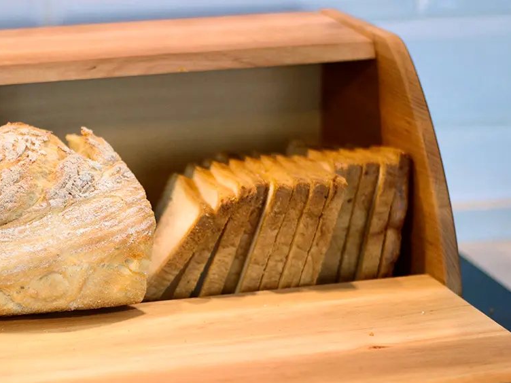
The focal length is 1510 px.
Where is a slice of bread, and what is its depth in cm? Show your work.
Position in the image: (266, 223)
Endpoints: (252, 290), (276, 168)
Apparent span = sqrt((276 - 252)^2 + (290 - 168)^2) = 124 px
Real span ≈ 8.8 cm
Distance from the camera = focal length * real span / apparent span = 1510 * 8.8 / 124 = 107.2 cm
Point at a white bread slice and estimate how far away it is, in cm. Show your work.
Position in the image: (230, 229)
Endpoints: (216, 294), (239, 177)
Apparent span = sqrt((239 - 216)^2 + (294 - 177)^2) = 119 px
Real span ≈ 8.5 cm
Distance from the camera = focal length * real span / apparent span = 1510 * 8.5 / 119 = 107.9 cm
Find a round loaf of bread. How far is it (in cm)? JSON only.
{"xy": [20, 227], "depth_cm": 100.6}
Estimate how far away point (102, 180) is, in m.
1.030
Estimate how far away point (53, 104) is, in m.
1.180
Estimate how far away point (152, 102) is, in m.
1.198
